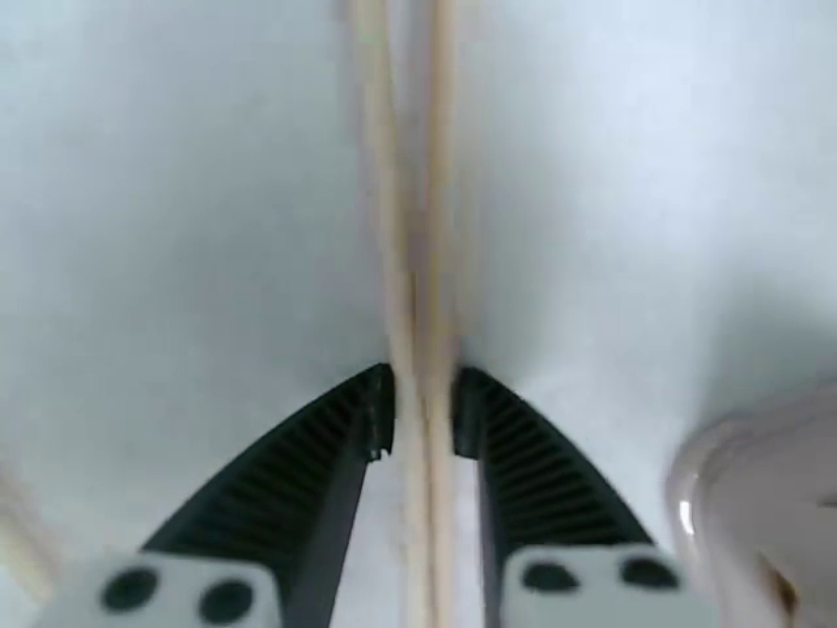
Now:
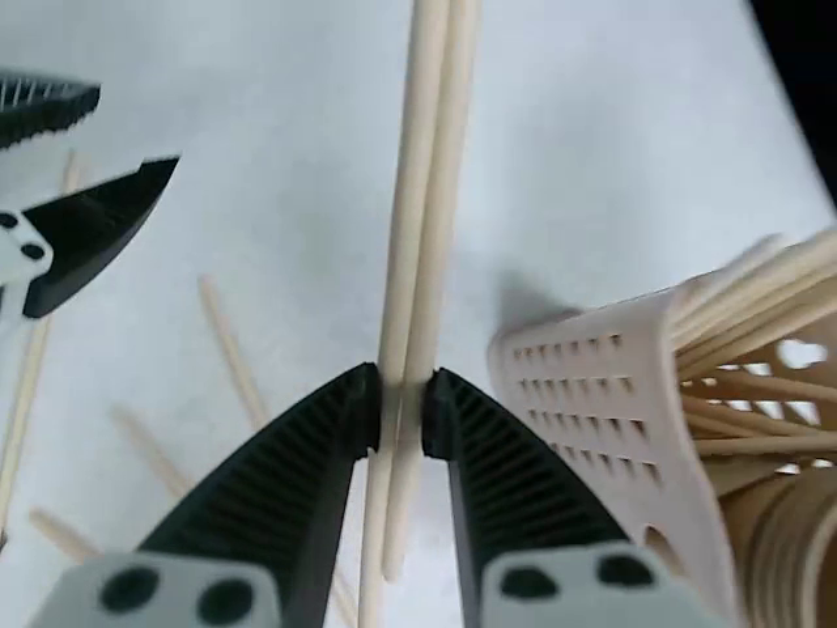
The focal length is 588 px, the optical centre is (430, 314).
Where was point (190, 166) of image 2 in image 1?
out of view
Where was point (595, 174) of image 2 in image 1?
out of view
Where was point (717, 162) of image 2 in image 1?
out of view
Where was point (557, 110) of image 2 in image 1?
out of view
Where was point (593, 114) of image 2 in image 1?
out of view
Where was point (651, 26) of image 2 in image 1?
out of view
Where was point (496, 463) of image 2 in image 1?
on the gripper
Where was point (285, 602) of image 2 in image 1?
on the gripper
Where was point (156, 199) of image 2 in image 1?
out of view
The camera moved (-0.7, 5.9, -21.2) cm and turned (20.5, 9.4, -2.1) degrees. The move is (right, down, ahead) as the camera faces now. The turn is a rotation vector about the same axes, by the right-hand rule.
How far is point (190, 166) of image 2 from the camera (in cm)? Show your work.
Same point in image 1: out of view, so can't triangulate
Depth by eye ≈ 29.7 cm
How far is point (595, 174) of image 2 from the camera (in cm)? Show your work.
Same point in image 1: out of view, so can't triangulate
Depth by eye ≈ 34.8 cm
